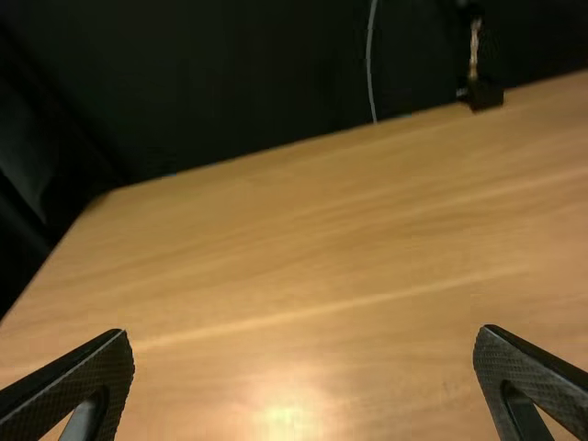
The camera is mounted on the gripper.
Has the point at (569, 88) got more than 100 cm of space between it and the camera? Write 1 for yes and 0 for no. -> 0
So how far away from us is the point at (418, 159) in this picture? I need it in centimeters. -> 47.9 cm.
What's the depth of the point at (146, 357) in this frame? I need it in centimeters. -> 33.6 cm.
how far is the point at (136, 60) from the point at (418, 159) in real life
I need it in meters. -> 0.493 m.
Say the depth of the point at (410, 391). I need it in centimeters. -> 25.4 cm.
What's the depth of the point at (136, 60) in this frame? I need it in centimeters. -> 60.8 cm.
